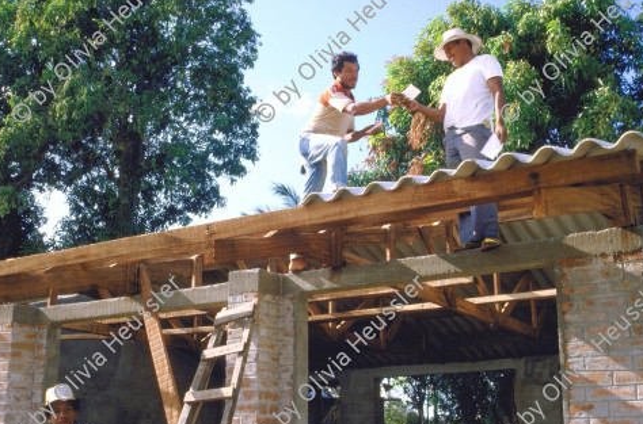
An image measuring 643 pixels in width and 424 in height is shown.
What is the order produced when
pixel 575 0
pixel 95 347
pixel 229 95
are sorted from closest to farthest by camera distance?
pixel 95 347, pixel 575 0, pixel 229 95

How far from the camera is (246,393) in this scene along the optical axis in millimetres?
6412

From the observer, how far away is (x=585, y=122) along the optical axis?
55.1 ft

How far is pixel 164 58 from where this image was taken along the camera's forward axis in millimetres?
21353

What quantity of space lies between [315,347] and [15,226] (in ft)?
37.7

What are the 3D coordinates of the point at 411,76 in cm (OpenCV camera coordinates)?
(233, -349, 1923)

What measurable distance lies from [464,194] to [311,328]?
7.01m

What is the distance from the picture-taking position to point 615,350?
17.2 ft

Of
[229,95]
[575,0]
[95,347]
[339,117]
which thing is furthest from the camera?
[229,95]

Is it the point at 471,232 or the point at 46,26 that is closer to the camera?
the point at 471,232

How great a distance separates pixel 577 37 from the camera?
728 inches

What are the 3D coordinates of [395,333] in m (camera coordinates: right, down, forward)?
(1.26, 2.08, 12.77)

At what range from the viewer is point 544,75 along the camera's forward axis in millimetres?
17895

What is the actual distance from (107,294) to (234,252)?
8.46 feet

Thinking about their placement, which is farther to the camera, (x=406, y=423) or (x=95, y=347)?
(x=406, y=423)

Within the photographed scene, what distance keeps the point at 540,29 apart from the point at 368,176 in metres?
5.78

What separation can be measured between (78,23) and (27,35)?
1.41 metres

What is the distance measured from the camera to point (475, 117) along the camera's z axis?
20.0ft

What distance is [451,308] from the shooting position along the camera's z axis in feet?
28.6

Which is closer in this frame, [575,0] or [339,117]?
[339,117]

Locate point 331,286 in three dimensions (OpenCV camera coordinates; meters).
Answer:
(0.09, 0.66, 6.67)

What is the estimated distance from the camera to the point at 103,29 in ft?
69.1

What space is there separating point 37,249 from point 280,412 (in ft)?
53.7
